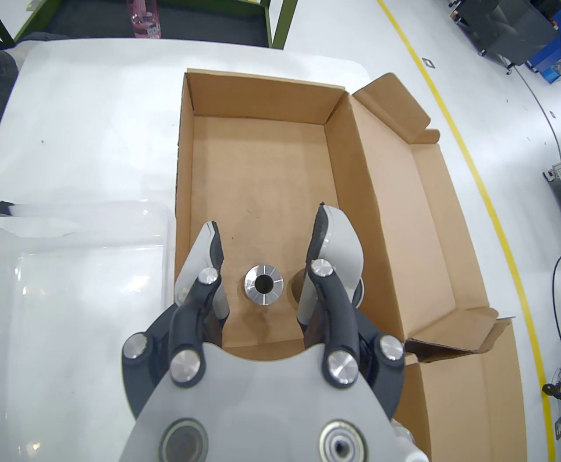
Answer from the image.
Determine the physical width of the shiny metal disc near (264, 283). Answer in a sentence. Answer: It measures about 38 mm.
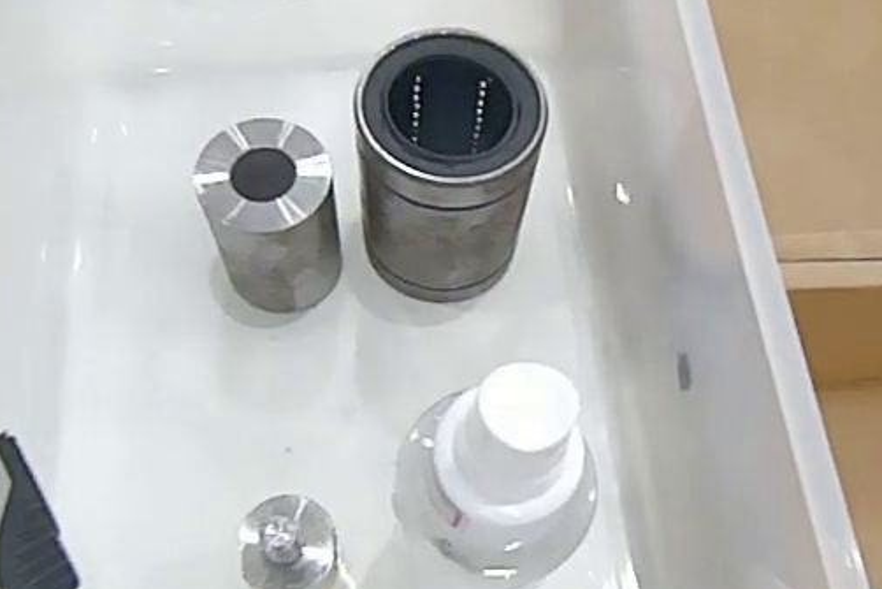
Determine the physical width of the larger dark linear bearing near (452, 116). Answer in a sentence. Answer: It measures about 46 mm.
